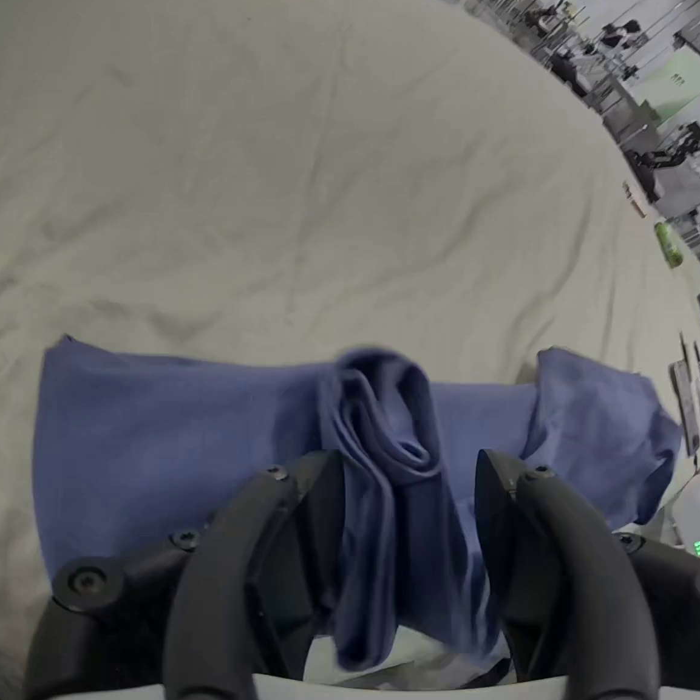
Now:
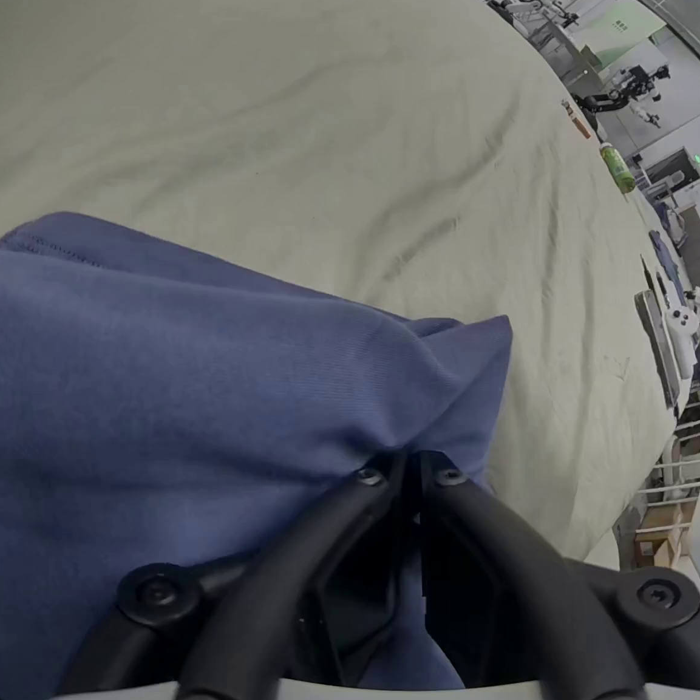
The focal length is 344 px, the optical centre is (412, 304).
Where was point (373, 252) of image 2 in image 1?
[513, 349]
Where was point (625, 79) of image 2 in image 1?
[682, 135]
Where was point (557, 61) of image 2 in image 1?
[617, 114]
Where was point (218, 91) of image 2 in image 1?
[429, 241]
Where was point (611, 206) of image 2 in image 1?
[657, 287]
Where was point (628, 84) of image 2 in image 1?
[685, 140]
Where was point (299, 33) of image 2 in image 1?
[457, 180]
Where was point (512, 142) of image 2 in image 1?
[585, 252]
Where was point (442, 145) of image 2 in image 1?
[544, 268]
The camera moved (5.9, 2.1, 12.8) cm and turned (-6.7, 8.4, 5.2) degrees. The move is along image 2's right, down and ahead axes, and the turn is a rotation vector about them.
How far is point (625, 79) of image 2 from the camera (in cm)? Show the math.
In image 1: (682, 135)
Lens distortion: too large to triangulate
Depth ≈ 303.6 cm
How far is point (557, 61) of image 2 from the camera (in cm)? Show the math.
In image 1: (617, 114)
Lens distortion: too large to triangulate
Depth ≈ 446.6 cm
